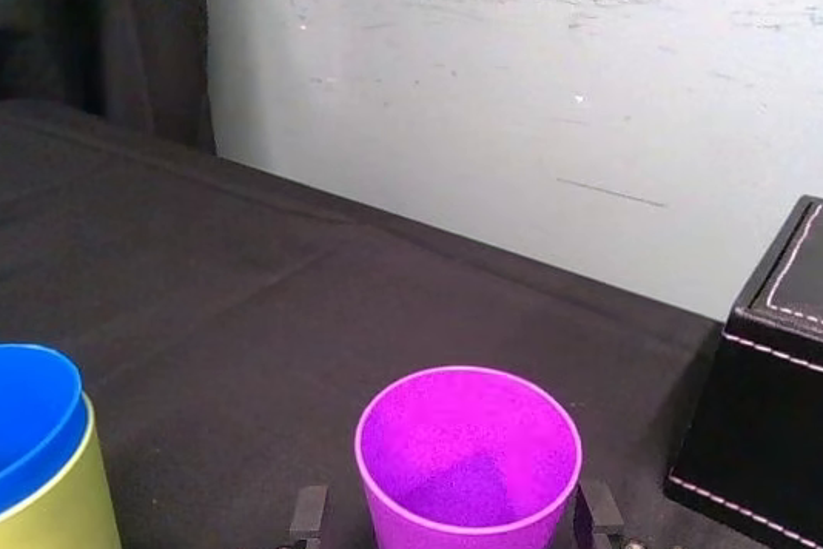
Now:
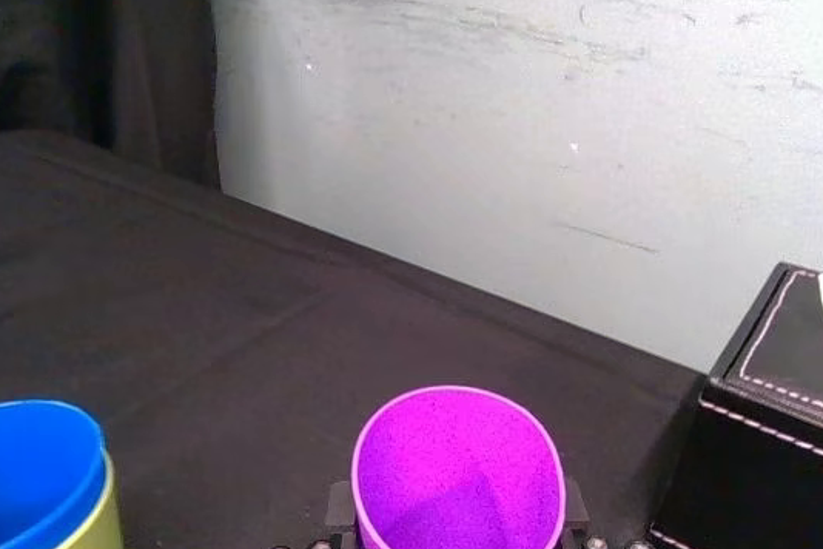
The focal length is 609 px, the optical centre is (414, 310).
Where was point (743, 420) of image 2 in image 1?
[771, 351]
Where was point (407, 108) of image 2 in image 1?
[406, 66]
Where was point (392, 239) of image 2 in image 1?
[393, 204]
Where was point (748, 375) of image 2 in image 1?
[775, 304]
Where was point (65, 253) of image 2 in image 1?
[56, 217]
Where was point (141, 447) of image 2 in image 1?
[135, 406]
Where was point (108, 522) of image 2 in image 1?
[91, 471]
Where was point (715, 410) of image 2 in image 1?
[740, 343]
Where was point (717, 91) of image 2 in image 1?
[729, 33]
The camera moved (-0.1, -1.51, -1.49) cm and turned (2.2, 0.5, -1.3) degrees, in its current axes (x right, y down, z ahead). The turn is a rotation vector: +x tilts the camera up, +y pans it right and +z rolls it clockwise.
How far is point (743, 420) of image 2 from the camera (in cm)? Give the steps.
Match in image 1: (771, 351)
Lens distortion: small
Corrected for the turn = (771, 351) rotated by (-2.2, -0.5, 1.3) degrees = (764, 382)
Disparity in y = 382 - 420 = -38 px
Pixels from centre = 382 - 310 = 72 px
Depth = (focal length * move down - pixels from centre * move ahead) / disparity = (609 * (-1.51) - 72 * (-1.49)) / (-38) = (-919.59 - (-107.28)) / (-38) = -812.31 / (-38) = 21.4 cm
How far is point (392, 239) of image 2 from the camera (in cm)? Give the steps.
Match in image 1: (393, 204)
Lens distortion: small
Corrected for the turn = (393, 204) rotated by (-2.2, -0.5, 1.3) degrees = (390, 227)
Disparity in y = 227 - 239 = -12 px
Pixels from centre = 227 - 310 = -83 px
Depth = (focal length * move down - pixels from centre * move ahead) / disparity = (609 * (-1.51) - (-83) * (-1.49)) / (-12) = (-919.59 - 123.67) / (-12) = -1043.26 / (-12) = 86.9 cm
